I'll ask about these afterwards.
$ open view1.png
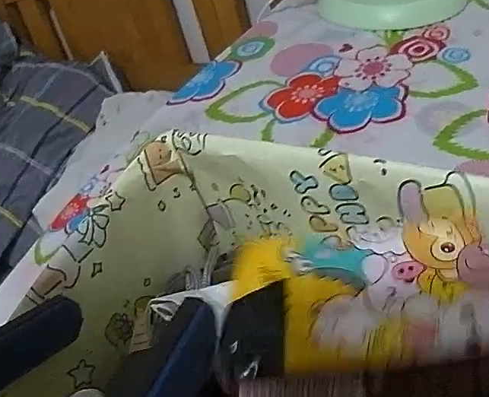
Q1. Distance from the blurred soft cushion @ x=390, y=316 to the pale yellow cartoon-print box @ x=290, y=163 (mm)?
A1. 93 millimetres

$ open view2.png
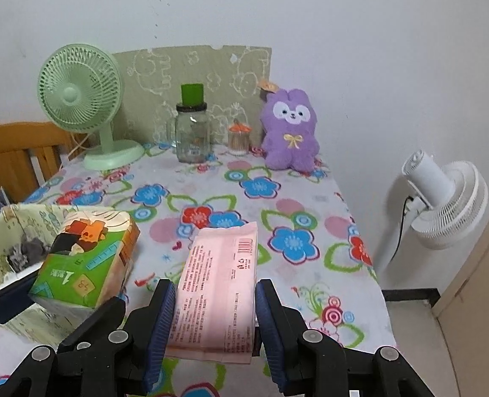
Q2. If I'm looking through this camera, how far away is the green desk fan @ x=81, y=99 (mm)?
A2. 451 millimetres

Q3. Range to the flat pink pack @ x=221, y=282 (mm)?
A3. 123 millimetres

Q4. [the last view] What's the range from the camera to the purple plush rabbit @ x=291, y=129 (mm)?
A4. 594 millimetres

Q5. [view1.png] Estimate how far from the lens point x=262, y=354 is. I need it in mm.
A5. 109 millimetres

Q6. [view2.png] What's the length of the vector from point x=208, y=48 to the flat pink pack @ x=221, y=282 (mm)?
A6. 658 millimetres

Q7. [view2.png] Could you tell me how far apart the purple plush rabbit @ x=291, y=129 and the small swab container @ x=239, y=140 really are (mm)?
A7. 137 millimetres

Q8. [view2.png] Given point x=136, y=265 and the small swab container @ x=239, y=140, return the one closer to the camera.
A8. point x=136, y=265

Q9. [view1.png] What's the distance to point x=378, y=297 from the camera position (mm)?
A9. 106 millimetres

